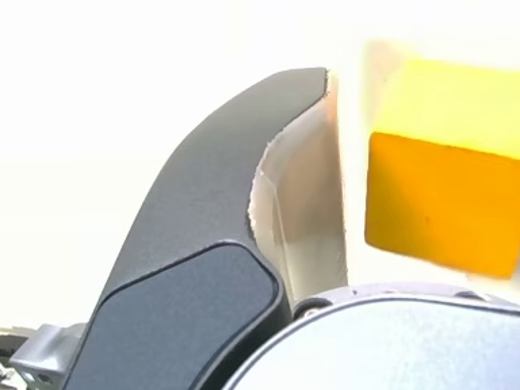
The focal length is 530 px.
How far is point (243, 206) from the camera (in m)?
0.08
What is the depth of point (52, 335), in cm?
34.1
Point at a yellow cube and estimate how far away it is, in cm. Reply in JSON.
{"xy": [459, 141], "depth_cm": 12.3}
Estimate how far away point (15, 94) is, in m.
0.23
